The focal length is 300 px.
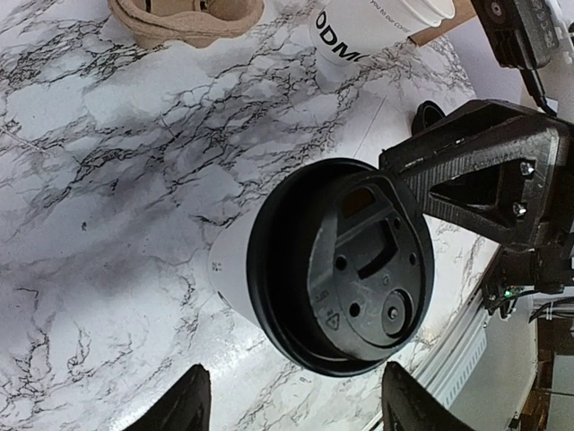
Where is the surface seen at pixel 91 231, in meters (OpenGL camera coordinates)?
(-0.122, -0.006, -0.156)

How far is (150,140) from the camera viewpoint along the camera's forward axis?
181 mm

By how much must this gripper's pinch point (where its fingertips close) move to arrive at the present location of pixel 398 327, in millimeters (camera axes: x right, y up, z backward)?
(42, 10, -21)

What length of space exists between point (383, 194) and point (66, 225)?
6.89 inches

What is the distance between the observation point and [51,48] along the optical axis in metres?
0.143

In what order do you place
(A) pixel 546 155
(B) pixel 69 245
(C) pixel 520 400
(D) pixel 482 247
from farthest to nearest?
(C) pixel 520 400 → (D) pixel 482 247 → (B) pixel 69 245 → (A) pixel 546 155

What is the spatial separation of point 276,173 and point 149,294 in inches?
4.99

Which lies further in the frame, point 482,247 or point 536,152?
point 482,247

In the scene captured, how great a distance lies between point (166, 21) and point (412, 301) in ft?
0.636

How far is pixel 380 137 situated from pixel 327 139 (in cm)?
7.5

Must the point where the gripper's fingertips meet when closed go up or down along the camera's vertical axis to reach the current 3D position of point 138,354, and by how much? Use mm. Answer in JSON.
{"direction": "down", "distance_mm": 30}

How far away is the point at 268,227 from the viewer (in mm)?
98

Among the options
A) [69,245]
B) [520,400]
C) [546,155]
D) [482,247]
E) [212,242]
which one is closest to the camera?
[546,155]

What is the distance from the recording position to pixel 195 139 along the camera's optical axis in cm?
19.9

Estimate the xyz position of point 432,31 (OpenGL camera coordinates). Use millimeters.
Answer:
(203, 274, -349)

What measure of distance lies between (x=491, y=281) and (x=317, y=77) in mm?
409

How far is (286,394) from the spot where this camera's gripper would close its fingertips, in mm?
144

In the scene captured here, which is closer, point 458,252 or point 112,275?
point 112,275

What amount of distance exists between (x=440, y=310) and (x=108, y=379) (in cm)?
34.9

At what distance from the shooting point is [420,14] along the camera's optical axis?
18.6cm

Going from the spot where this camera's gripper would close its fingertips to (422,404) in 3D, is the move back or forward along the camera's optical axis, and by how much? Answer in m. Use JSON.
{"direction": "back", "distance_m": 0.029}

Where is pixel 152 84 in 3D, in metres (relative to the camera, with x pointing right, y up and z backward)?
(-0.099, 0.097, -0.185)

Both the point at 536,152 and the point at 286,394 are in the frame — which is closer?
the point at 536,152

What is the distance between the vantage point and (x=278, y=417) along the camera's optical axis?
0.205 meters

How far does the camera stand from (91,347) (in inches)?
5.74

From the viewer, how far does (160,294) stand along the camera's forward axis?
0.175 metres

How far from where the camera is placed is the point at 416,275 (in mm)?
123
